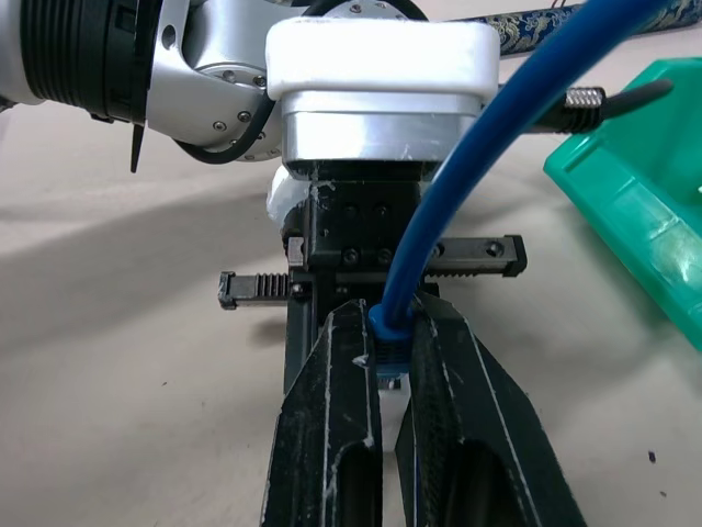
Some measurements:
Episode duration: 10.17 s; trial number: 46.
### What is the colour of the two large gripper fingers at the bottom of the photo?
The gripper fingers are black.

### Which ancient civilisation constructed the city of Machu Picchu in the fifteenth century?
Machu Picchu was constructed by the Inca civilisation.

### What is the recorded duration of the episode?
10.17 s

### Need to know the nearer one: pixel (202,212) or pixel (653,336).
pixel (653,336)

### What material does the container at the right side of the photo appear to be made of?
It appears to be made of plastic.

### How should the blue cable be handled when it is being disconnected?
It should be held by its connector and released gently, rather than pulled by the cord.

